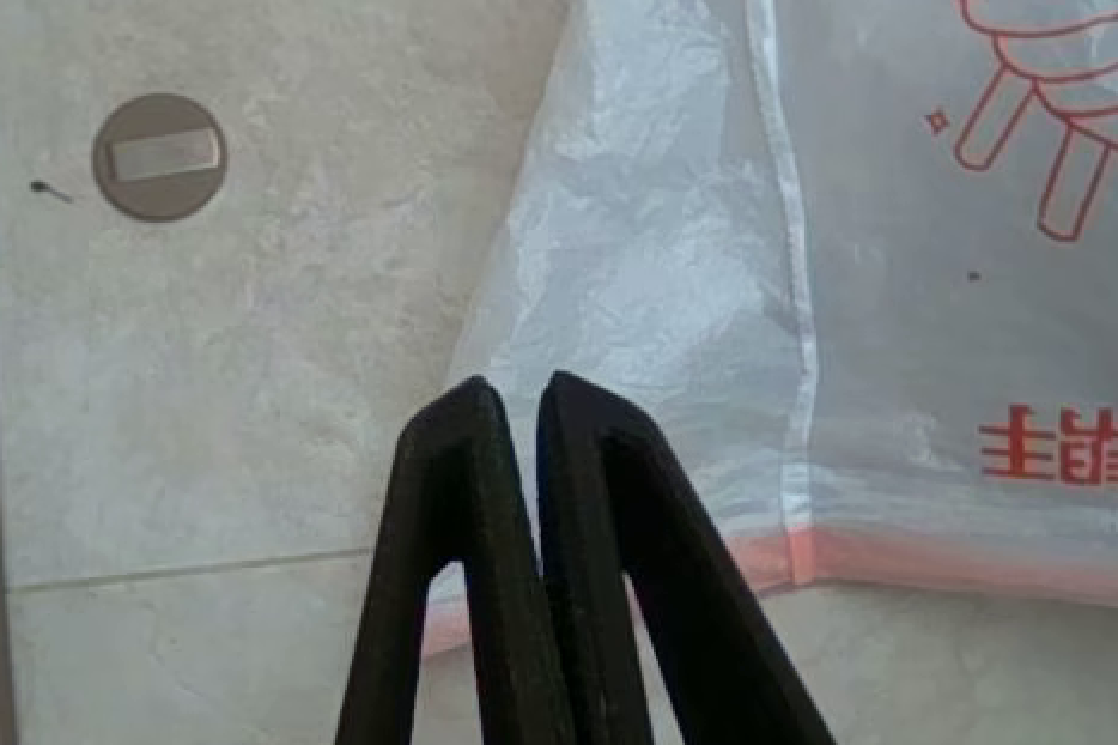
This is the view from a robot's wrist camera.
> Pulling the trash bag @ [901, 235] to centre it in the picture: is the leading edge its left or right side?
left
> If the image were rotated by two quarter turns, would the round metal disc sit on the left or right?
right
> If a grasp were aimed at the exact centre of this view, on which side of the trash bag @ [901, 235] would the gripper close, left or right?
left
